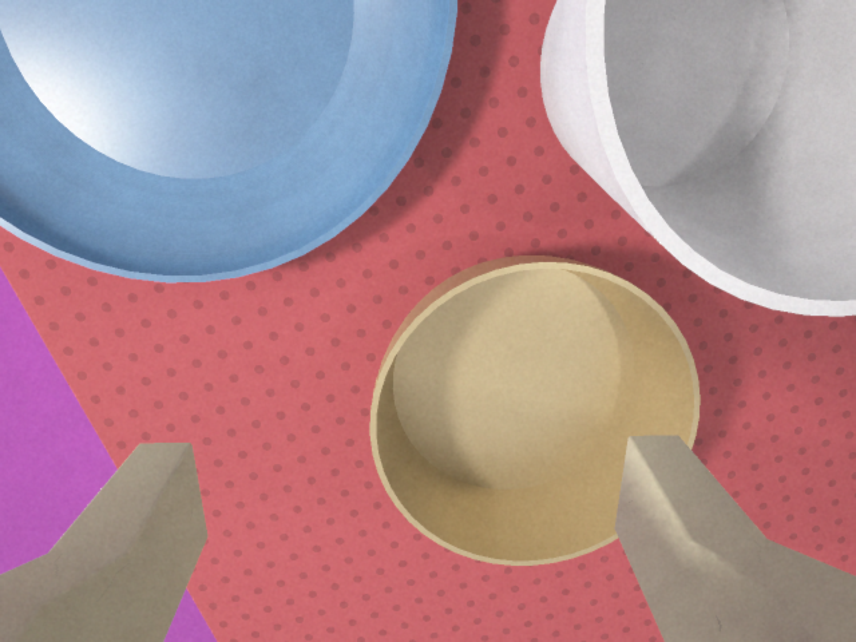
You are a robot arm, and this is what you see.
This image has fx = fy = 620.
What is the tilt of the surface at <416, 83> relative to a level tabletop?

about 41 deg

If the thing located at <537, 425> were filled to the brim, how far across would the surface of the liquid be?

about 136 mm

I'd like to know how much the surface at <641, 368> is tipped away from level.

about 74 deg

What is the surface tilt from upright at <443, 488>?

about 14 deg

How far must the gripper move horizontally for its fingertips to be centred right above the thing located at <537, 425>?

about 83 mm

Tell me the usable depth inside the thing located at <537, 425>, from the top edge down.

about 47 mm

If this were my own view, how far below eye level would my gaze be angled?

about 72 deg

